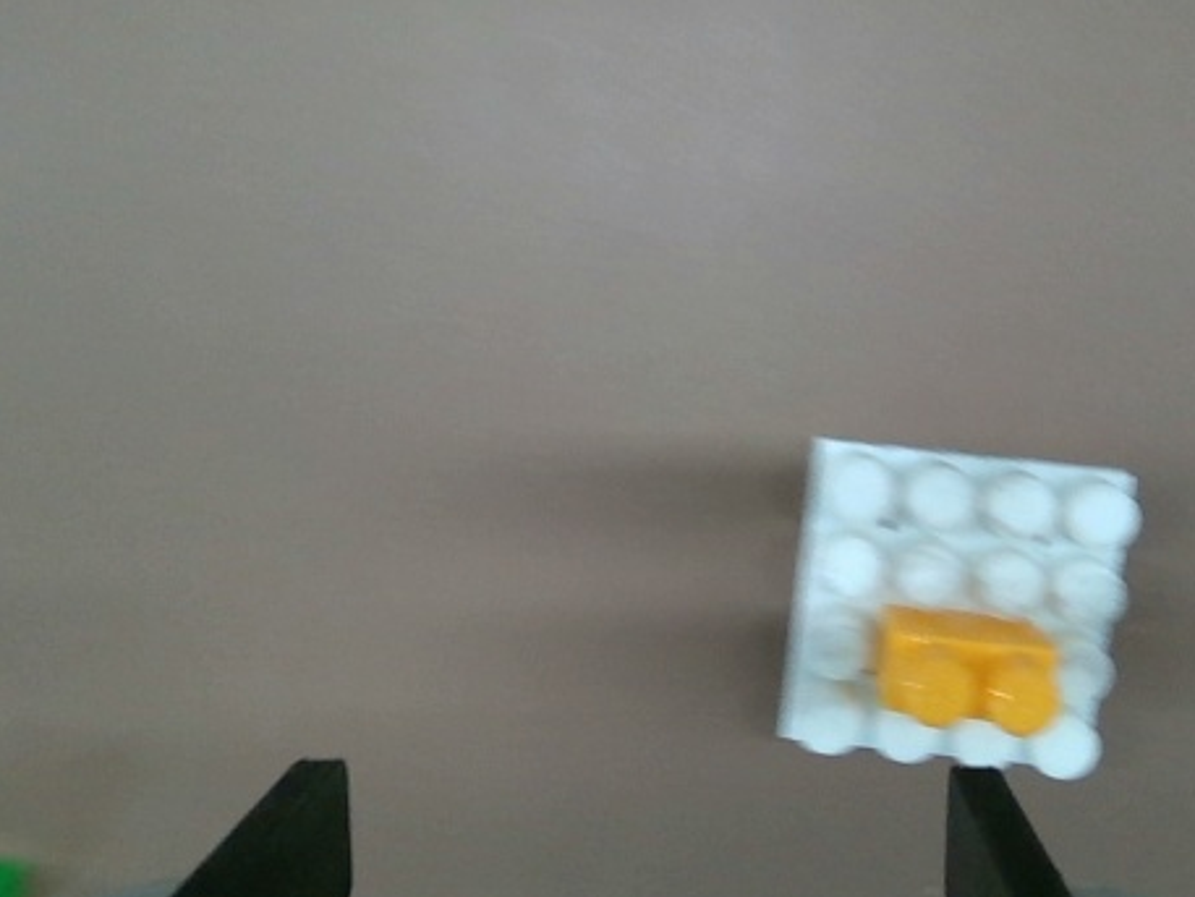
### Which lateral direction should the yellow block near x=950, y=665 be displaced in so that it is horizontally centred in the frame, the camera remaining stationary?
left

### In terms of width, is the yellow block near x=950, y=665 larger than 6 cm? (yes/no)
no

